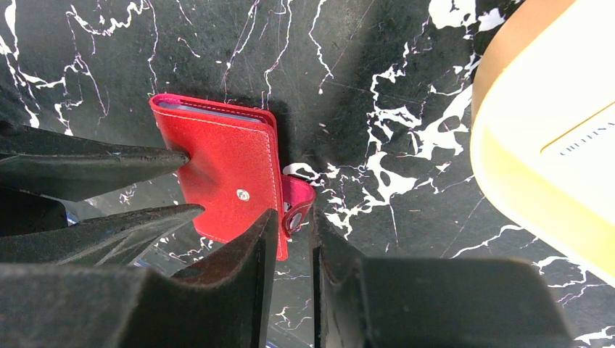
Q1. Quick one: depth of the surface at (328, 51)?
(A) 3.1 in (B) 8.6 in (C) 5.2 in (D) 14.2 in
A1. C

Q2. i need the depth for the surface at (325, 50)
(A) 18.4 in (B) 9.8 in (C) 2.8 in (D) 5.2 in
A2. D

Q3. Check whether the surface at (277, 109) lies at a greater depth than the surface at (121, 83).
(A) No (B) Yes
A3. A

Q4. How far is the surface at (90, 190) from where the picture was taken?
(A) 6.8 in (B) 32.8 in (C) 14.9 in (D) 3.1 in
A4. A

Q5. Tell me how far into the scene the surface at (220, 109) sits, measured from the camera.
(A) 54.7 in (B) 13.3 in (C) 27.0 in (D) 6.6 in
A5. D

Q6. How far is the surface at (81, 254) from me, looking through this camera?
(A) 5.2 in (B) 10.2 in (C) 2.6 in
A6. A

